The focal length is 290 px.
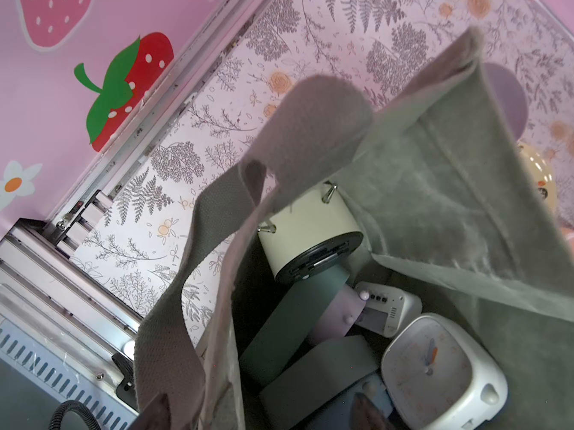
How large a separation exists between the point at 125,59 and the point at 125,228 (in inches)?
7.52

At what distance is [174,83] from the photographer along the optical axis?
0.396m

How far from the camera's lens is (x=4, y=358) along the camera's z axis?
12.39 inches

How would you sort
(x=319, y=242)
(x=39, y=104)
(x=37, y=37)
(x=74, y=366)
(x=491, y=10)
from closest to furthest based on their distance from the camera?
1. (x=319, y=242)
2. (x=37, y=37)
3. (x=39, y=104)
4. (x=74, y=366)
5. (x=491, y=10)

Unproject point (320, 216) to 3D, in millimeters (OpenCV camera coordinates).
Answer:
(24, 2, 226)

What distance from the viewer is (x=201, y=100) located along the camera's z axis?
40.0cm

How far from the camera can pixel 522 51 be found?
0.498 metres

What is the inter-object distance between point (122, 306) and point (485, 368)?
39.3 cm

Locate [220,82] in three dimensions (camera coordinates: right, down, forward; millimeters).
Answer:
(-95, -169, 407)

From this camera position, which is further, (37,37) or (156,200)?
(156,200)

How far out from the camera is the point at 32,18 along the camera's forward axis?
9.32 inches

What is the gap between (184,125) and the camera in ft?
1.284

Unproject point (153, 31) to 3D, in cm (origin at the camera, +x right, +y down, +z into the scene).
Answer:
(-16.5, -20.8, 35.8)

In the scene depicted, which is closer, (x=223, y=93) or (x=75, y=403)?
(x=75, y=403)

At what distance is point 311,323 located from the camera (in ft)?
0.935

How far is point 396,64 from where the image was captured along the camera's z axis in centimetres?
45.6

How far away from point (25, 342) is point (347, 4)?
2.000 feet

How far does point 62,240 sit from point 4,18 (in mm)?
239

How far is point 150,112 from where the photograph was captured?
1.273 feet

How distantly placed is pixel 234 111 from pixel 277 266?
0.251m

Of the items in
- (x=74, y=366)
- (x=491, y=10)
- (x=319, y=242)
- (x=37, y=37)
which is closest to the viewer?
(x=319, y=242)

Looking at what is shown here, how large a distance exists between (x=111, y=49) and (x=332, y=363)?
386mm
